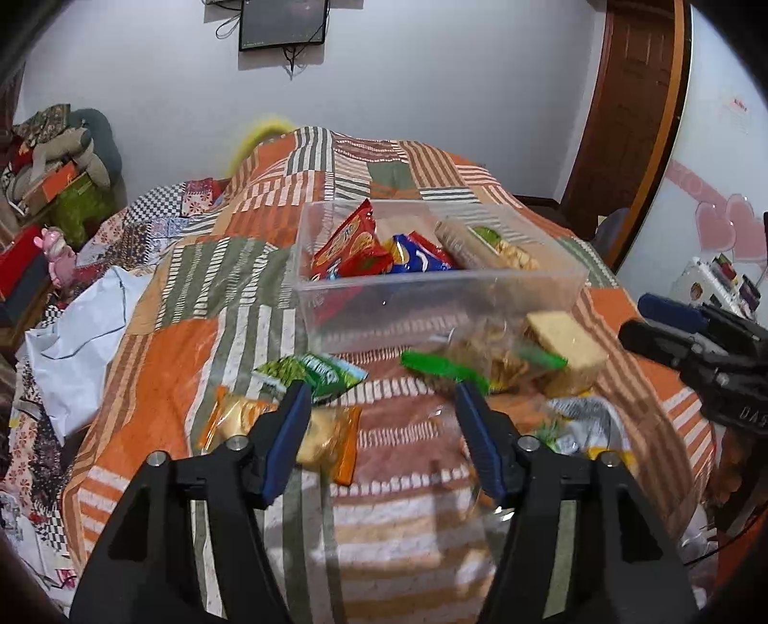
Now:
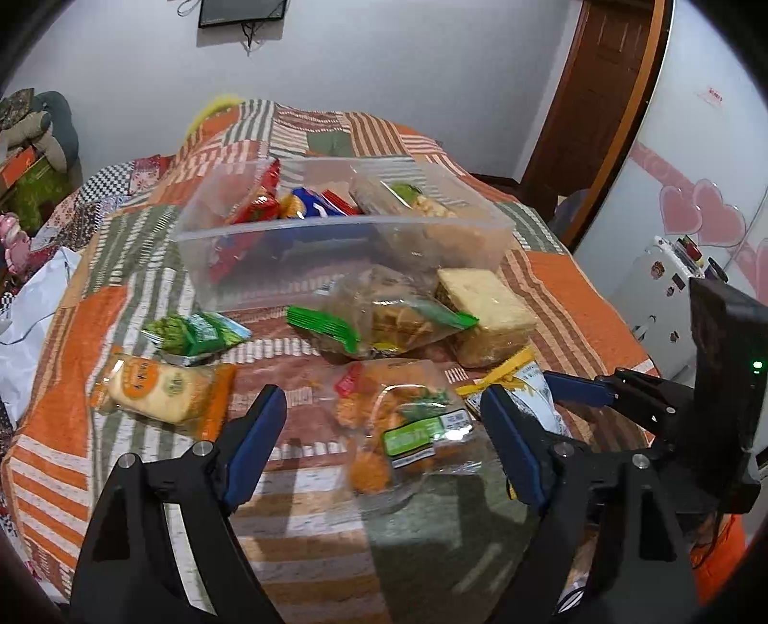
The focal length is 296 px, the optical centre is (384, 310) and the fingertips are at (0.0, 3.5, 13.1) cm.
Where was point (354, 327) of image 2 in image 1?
[480, 373]
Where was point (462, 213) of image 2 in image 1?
[540, 259]
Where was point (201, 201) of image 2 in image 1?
[303, 244]
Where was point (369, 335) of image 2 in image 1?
[488, 379]
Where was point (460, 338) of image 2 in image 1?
[549, 375]
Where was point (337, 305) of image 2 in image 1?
[457, 351]
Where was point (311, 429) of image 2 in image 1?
[435, 459]
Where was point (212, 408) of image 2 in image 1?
[345, 447]
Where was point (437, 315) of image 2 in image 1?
[535, 358]
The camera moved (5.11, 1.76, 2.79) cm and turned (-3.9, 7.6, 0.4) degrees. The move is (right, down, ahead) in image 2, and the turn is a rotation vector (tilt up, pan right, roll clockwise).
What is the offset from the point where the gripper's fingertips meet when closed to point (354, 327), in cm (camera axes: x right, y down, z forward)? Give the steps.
In image 1: (480, 373)
Lens distortion: small
With the camera's turn undone = (480, 373) rotated by (3.9, -7.6, -0.4) degrees = (438, 350)
Shift in x = 438 - 354 = 84 px
Pixels from centre = 438 - 384 = 54 px
Depth = (focal length · move right - pixels from centre · move ahead) / shift = (296 · 5.11 - 54 · 2.79) / 84 = (1512.56 - 150.66) / 84 = 1361.9 / 84 = 16.2 cm
Right of the camera = (x - centre x) · depth / focal length = (354 - 384) · 16.2 / 296 = -1.6 cm
Down from the camera = (y - centre y) · depth / focal length = (327 - 310) · 16.2 / 296 = 0.9 cm
From the fingertips = (right, down, depth) - fingertips = (-1.6, 0.9, 16.2) - (0.0, 3.5, 13.1) = (-1.6, -2.6, 3.1) cm
Would the fingertips close on that exact spot? no
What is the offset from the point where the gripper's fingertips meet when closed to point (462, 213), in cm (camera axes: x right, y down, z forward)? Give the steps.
In image 1: (540, 259)
Lens distortion: too large to triangulate
Depth ≈ 27.7 cm
Right of the camera ≈ 7.8 cm
Down from the camera ≈ -9.6 cm
From the fingertips = (right, down, depth) - fingertips = (7.8, -9.6, 27.7) - (0.0, 3.5, 13.1) = (7.8, -13.1, 14.6) cm
Would the fingertips close on that exact spot? no
